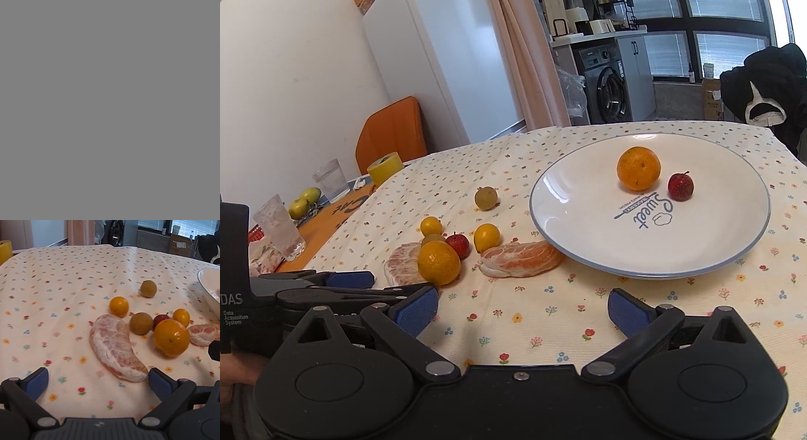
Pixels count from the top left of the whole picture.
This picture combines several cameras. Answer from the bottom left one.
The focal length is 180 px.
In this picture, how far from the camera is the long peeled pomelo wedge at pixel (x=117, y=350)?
Its depth is about 16.4 cm.

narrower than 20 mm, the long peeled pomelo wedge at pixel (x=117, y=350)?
No.

